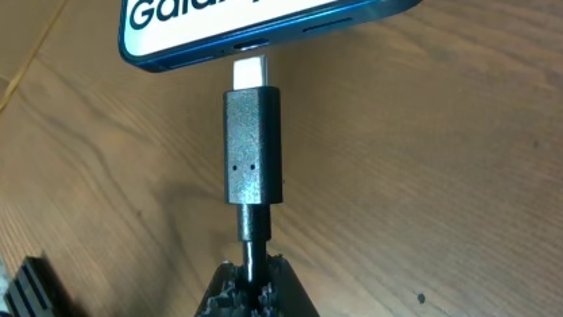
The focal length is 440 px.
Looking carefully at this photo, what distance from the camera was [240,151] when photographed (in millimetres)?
93

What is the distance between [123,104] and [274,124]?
1.620ft

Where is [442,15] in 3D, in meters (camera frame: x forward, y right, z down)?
(0.347, 0.124, -0.112)

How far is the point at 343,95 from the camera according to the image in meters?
0.371

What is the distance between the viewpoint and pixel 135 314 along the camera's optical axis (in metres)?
0.418

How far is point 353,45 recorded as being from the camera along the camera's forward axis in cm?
38.2

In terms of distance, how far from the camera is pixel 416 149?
32.5 cm

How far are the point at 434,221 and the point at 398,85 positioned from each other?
0.109m

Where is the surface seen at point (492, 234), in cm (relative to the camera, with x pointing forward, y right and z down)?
(28.2, 12.8, 4.6)

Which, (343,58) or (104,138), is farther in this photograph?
(104,138)

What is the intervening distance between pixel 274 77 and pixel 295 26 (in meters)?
0.338

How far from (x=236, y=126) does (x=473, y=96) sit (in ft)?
0.871

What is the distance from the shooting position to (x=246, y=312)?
0.072 metres

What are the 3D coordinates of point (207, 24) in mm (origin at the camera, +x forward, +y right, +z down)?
(91, -16, -29)

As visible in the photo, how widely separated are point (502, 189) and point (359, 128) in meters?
0.110

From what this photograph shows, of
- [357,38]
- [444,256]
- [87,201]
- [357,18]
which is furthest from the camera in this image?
[87,201]

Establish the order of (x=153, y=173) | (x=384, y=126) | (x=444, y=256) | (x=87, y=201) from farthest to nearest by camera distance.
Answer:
(x=87, y=201) → (x=153, y=173) → (x=384, y=126) → (x=444, y=256)

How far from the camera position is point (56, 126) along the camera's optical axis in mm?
619

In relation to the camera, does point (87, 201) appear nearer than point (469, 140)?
No

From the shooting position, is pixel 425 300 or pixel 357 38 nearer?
pixel 425 300

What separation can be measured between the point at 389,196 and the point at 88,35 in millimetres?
549

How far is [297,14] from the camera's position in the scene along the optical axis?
3.23 inches

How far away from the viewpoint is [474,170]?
29.9 centimetres
